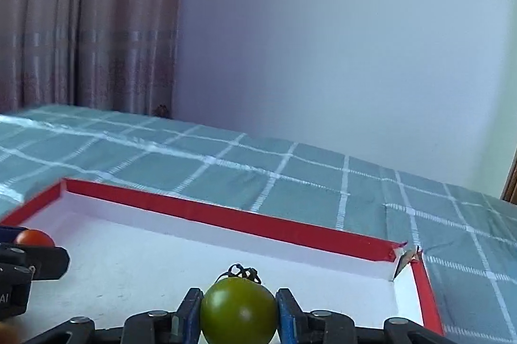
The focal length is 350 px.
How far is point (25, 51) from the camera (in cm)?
77.0
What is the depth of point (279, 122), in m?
1.152
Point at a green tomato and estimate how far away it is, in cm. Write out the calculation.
Position in the image: (238, 318)
Edges: (205, 337), (270, 291)
Size in the image = √((270 - 205)² + (337 - 291)²) = 80 px
Actual size ≈ 3.0 cm
Depth = focal length · actual size / size in the image = 350 · 3.0 / 80 = 13.1 cm
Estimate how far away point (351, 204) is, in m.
0.407
